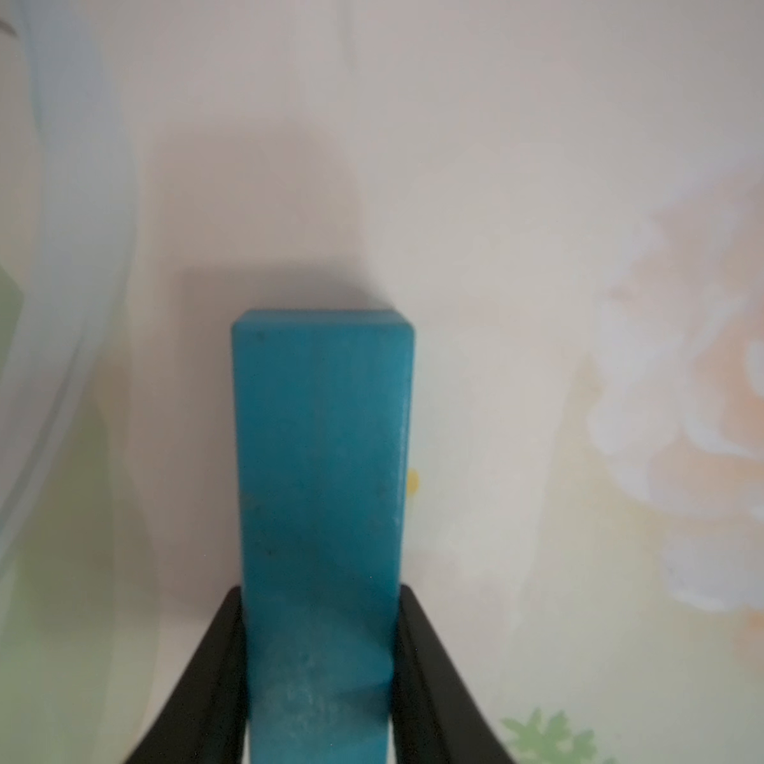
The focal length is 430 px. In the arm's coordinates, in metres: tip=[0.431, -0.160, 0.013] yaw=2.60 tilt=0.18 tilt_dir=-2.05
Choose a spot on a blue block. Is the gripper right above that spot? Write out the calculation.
Blue block: pixel (321, 364)
Going straight down, the gripper lands at: (325, 612)
Offset right in the picture: about -0.001 m
Offset up in the picture: about 0.056 m
Picture right, in the arm's axes = (cos(yaw), sin(yaw)) = (cos(2.60), sin(2.60)) = (-0.857, 0.516)
Picture up, in the arm's axes = (-sin(yaw), cos(yaw)) = (-0.516, -0.857)
Move = offset right * picture right + offset up * picture up = -0.001 * (-0.857, 0.516) + 0.056 * (-0.516, -0.857) = (-0.028, -0.049) m
Goal = tip + move = (0.431, -0.160) + (-0.028, -0.049) = (0.403, -0.209) m
Length of the move = sqrt((-0.028)^2 + (-0.049)^2) = 0.056 m
Lined up (within 0.02 m)? 0.056 >= 0.02, so no
